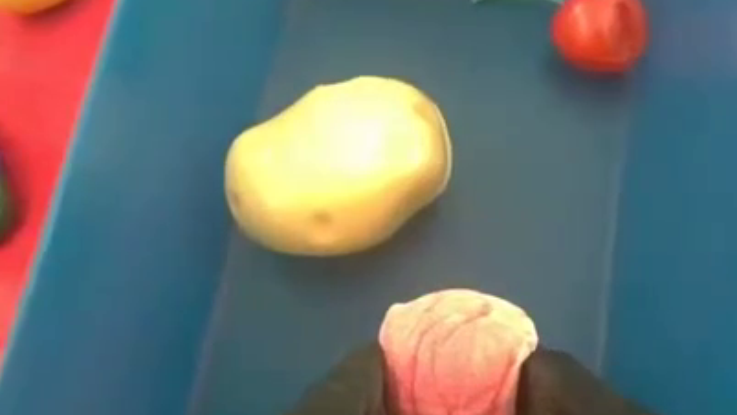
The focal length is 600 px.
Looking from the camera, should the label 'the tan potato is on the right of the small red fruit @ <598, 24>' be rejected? yes
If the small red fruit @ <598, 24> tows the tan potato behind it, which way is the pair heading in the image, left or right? right
